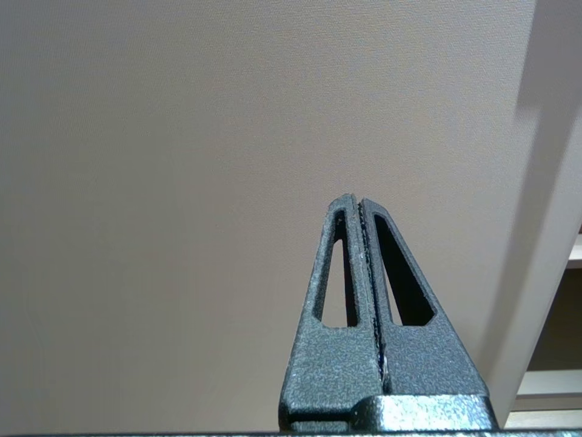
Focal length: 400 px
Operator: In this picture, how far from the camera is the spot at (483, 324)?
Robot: 46.4 cm
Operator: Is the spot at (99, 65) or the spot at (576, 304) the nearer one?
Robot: The spot at (99, 65)
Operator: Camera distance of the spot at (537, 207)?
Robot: 37.6 cm
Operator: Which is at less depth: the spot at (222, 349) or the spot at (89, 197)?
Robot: The spot at (89, 197)
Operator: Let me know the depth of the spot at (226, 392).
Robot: 57.3 cm
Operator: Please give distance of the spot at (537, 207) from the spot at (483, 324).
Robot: 16.7 cm
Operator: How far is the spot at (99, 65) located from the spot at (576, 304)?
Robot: 105.5 cm
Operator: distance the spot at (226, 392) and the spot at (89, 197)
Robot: 33.9 cm
